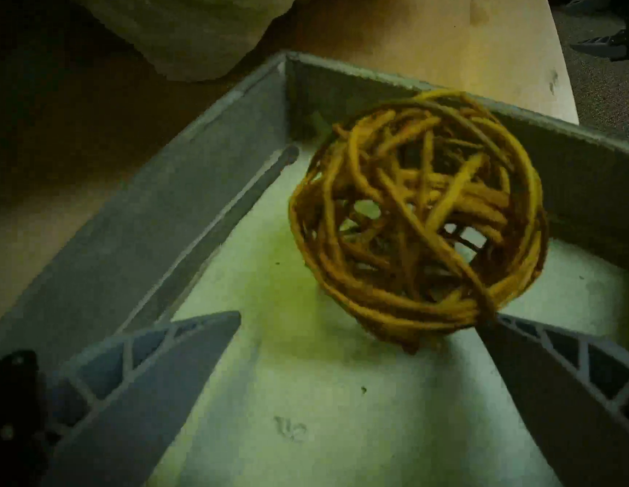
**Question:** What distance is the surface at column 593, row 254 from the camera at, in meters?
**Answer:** Its depth is about 0.130 meters.

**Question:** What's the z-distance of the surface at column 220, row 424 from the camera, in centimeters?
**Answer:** The surface at column 220, row 424 sits about 12.8 centimeters away.

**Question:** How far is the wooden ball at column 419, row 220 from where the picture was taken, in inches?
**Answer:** The camera is 3.2 inches from the wooden ball at column 419, row 220.

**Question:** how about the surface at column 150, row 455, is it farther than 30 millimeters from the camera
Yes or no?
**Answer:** Yes

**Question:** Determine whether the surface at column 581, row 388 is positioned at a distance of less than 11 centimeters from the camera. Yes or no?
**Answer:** Yes

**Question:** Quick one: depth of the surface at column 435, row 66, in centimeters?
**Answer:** 22.1 centimeters, roughly.

